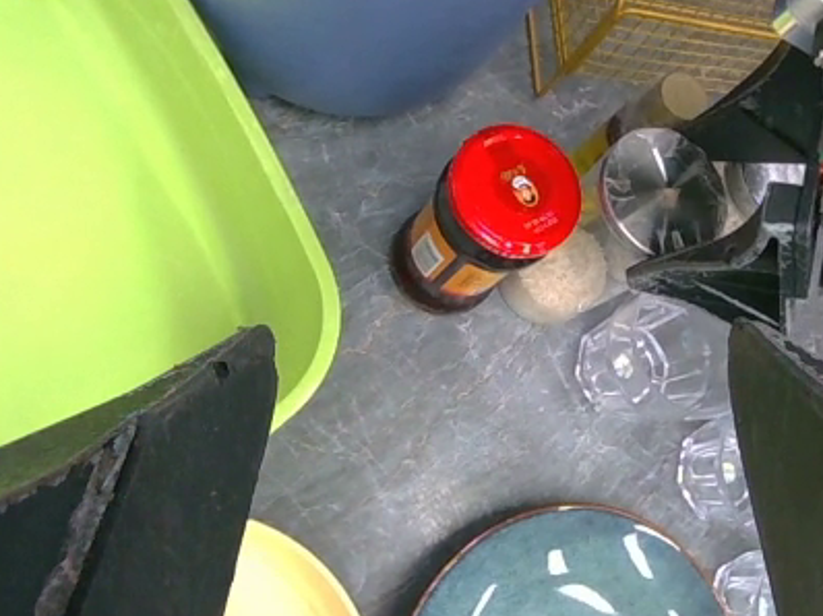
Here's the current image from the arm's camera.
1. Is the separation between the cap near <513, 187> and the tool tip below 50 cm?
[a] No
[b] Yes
b
